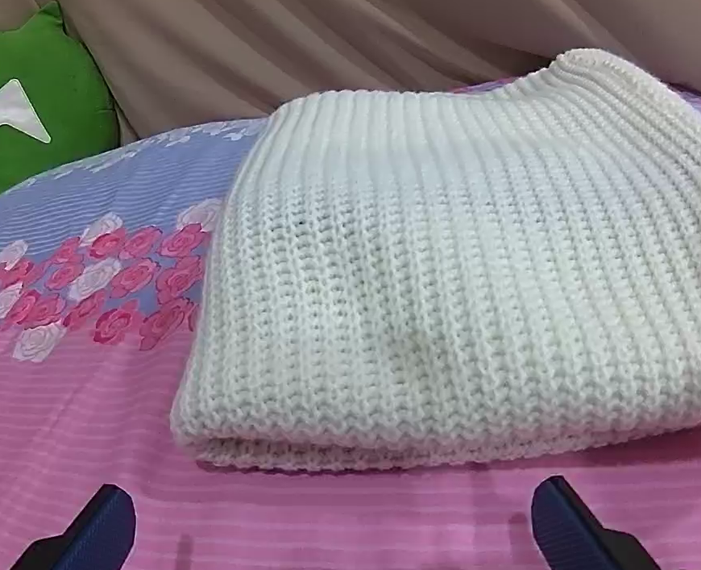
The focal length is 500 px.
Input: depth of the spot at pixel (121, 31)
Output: about 49.0 cm
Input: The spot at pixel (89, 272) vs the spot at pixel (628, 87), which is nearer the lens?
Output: the spot at pixel (628, 87)
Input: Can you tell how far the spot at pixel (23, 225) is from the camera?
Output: about 37.5 cm
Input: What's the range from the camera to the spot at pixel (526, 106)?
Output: about 21.9 cm
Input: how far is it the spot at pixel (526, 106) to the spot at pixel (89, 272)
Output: about 26.9 cm
